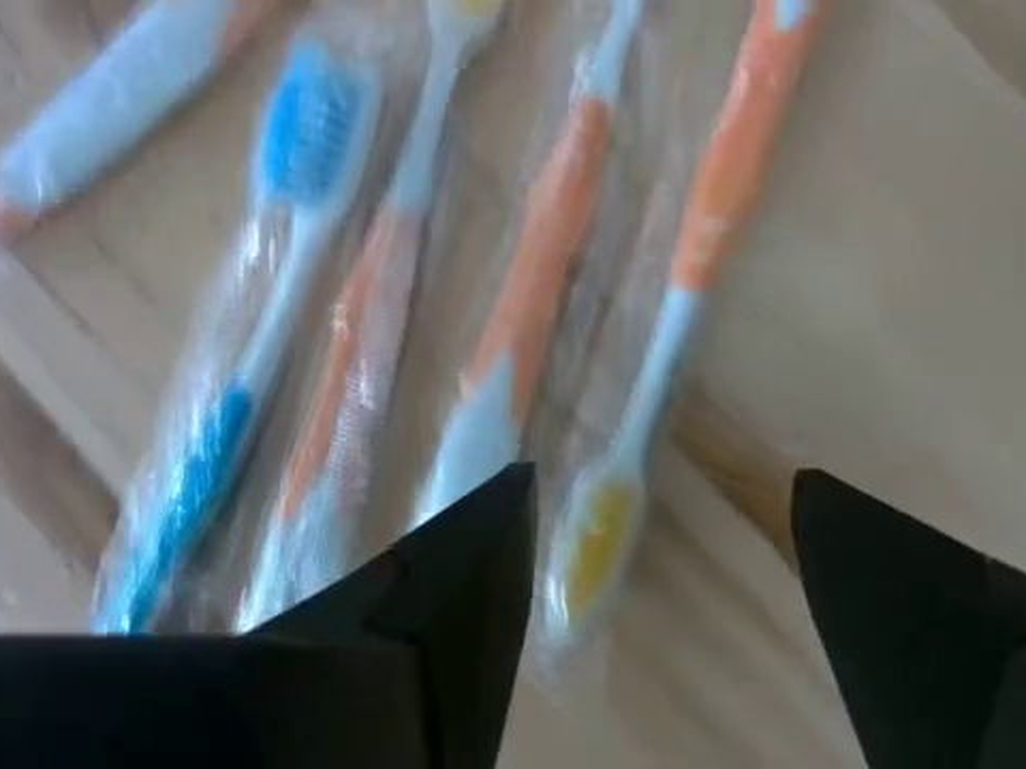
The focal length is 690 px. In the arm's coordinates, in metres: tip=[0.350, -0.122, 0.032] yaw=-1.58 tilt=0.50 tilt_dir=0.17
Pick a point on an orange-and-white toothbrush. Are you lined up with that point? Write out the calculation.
Orange-and-white toothbrush: at (605, 509)
Going straight down, the gripper lands at: (673, 508)
Offset right in the image ≈ -0.012 m
Offset up in the image ≈ 0.000 m
Image right, in the arm's axes = (cos(yaw), sin(yaw)) = (cos(-1.58), sin(-1.58)) = (-0.009, -1.000)
Image up, in the arm's axes = (-sin(yaw), cos(yaw)) = (1.000, -0.009)
Move = offset right × image right + offset up × image up = -0.012 × (-0.009, -1.000) + 0.000 × (1.000, -0.009) = (0.000, 0.012) m
Goal = tip + move = (0.350, -0.122) + (0.000, 0.012) = (0.350, -0.110) m
Distance to move = √(0.000² + 0.012²) = 0.012 m
Lined up (within 0.02 m)? 0.012 < 0.02, so yes
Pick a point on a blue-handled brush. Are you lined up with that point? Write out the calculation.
Blue-handled brush: at (315, 142)
Going straight down, the gripper lands at: (673, 508)
Offset right in the image ≈ -0.066 m
Offset up in the image ≈ 0.068 m
Image right, in the arm's axes = (cos(yaw), sin(yaw)) = (cos(-1.58), sin(-1.58)) = (-0.009, -1.000)
Image up, in the arm's axes = (-sin(yaw), cos(yaw)) = (1.000, -0.009)
Move = offset right × image right + offset up × image up = -0.066 × (-0.009, -1.000) + 0.068 × (1.000, -0.009) = (0.069, 0.065) m
Goal = tip + move = (0.350, -0.122) + (0.069, 0.065) = (0.419, -0.057) m
Distance to move = √(0.069² + 0.065²) = 0.095 m
Lined up (within 0.02 m)? 0.095 ≥ 0.02, so no
